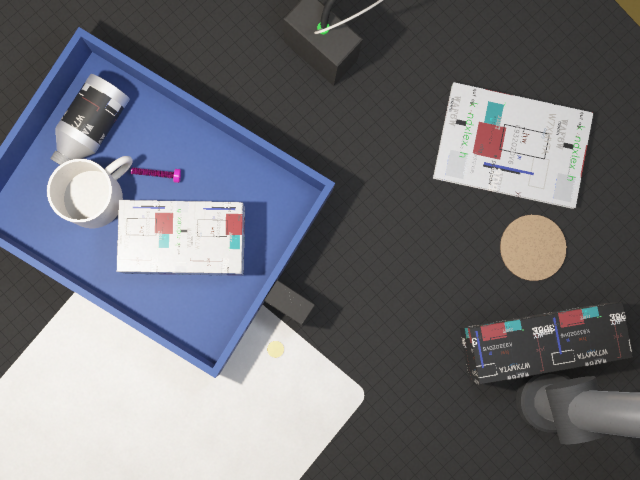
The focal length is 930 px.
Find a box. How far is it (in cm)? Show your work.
Pixel: (289, 302)
Opposite edges: (270, 290), (307, 314)
Apparent size = √((307 − 270)² + (314 − 290)²) = 44 px
Physical size ≈ 5.9 cm
Depth = focal length × physical size ÷ apparent size = 930 × 5.9 ÷ 44 = 124.7 cm
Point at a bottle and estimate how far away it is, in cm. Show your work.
Pixel: (88, 120)
Opposite edges: (59, 164), (111, 85)
Apparent size = √((111 − 59)² + (164 − 85)²) = 95 px
Physical size ≈ 12.8 cm
Depth = focal length × physical size ÷ apparent size = 930 × 12.8 ÷ 95 = 125.3 cm
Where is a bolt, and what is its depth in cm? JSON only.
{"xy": [158, 173], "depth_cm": 128.8}
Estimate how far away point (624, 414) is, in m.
1.00
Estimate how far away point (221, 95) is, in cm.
131.7
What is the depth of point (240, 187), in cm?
130.3
